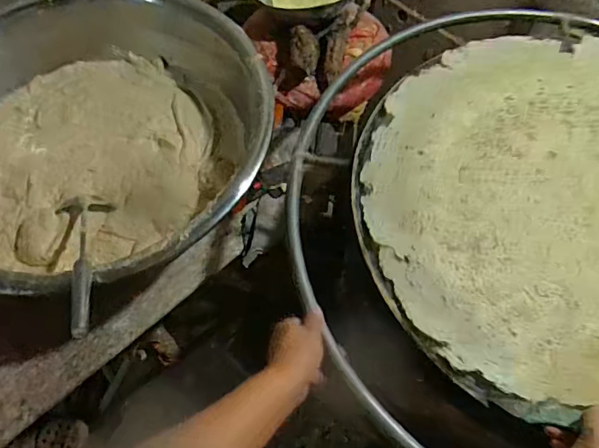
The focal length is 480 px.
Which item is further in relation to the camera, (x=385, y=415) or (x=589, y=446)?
(x=385, y=415)

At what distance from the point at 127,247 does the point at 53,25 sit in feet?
1.576

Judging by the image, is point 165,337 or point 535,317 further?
point 165,337

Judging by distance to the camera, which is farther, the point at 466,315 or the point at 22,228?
the point at 22,228

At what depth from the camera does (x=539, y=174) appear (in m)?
0.669

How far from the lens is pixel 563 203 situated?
65.0 centimetres

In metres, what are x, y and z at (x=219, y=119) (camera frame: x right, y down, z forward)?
(-0.151, -0.197, 0.909)

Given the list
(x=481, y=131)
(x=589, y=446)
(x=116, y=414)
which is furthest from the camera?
(x=116, y=414)

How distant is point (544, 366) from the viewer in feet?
1.759

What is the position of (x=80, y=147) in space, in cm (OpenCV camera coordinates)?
(-38.9, -13.6, 85.7)

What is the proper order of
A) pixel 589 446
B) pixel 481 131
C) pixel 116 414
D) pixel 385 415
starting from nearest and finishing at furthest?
1. pixel 589 446
2. pixel 385 415
3. pixel 481 131
4. pixel 116 414

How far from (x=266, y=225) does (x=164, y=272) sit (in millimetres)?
188

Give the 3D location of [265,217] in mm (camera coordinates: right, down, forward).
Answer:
(-60, -12, 841)

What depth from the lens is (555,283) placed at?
592 mm

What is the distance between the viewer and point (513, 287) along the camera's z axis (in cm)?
59.0

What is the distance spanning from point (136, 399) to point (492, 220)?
3.568 ft

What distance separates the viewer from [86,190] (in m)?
0.811

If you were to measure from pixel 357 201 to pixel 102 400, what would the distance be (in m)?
0.993

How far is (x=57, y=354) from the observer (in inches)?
29.25

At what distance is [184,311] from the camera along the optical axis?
1372 millimetres

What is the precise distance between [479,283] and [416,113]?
0.885 ft

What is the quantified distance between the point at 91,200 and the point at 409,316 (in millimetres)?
517

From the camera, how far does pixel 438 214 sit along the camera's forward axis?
635 millimetres
